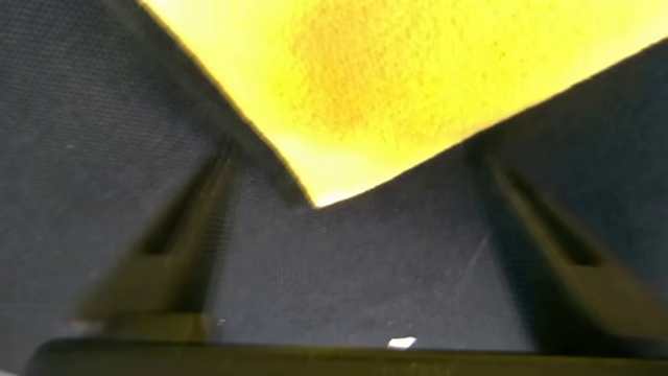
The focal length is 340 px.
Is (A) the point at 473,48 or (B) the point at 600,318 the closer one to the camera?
(B) the point at 600,318

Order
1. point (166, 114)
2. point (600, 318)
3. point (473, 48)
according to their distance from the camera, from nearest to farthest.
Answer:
point (600, 318)
point (473, 48)
point (166, 114)

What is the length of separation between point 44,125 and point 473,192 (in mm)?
160

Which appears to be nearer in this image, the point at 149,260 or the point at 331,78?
the point at 149,260

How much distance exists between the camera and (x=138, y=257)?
7.7cm

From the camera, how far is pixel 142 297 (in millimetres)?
69

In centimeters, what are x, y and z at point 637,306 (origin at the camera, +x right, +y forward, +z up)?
(6.4, 6.9, -2.5)

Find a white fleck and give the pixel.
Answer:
(400,342)

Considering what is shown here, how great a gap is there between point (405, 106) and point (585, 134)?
0.216ft

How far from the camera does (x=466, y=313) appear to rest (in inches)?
6.87

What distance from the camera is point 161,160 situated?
126 mm

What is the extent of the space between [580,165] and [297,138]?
0.10m

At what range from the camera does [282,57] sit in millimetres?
97

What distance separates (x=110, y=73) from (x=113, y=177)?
4.3 centimetres

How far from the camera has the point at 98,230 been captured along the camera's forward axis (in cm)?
14.9

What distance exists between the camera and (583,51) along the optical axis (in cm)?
8.9

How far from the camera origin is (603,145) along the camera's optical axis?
0.12 metres

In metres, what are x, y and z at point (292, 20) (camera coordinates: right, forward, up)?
(-0.010, 0.092, 0.046)
